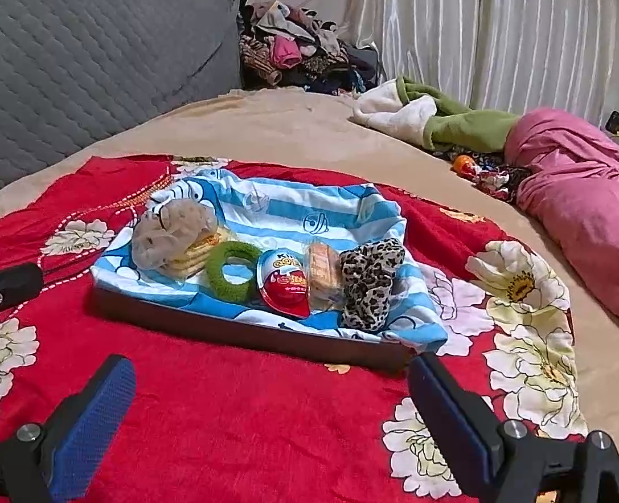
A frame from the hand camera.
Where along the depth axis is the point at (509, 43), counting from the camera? 195.1 centimetres
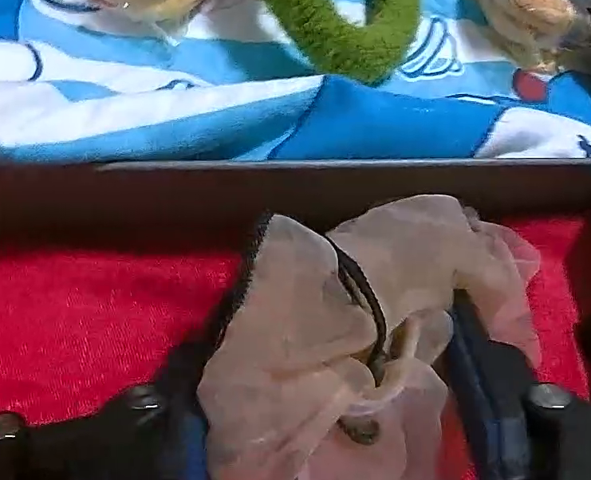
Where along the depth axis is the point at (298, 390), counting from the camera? 8.8 centimetres
